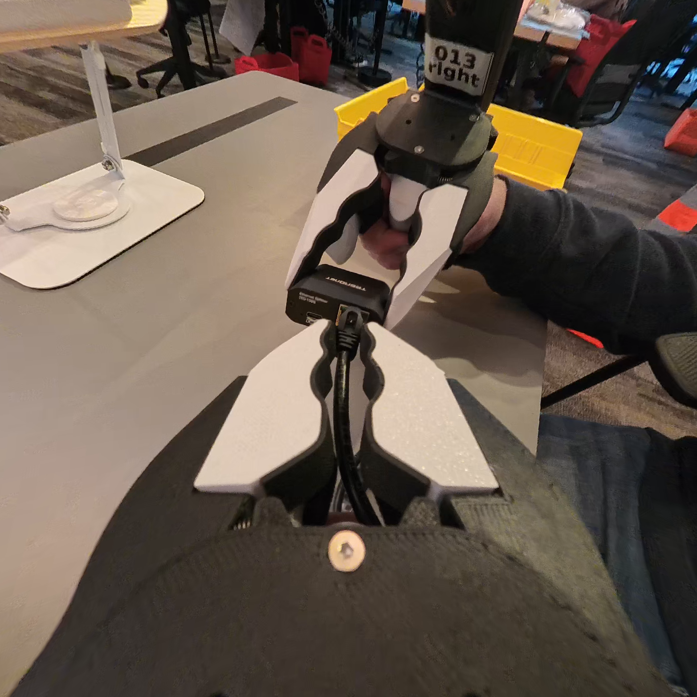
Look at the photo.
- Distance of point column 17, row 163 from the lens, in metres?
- Approximately 0.391 m.
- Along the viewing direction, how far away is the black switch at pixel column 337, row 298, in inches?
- 6.0 in, roughly.
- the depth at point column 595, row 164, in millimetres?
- It's about 2574 mm away.
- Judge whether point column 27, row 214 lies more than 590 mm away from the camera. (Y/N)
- N
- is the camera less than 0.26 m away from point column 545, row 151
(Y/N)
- N
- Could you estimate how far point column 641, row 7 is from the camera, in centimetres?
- It's about 178.3 cm away.
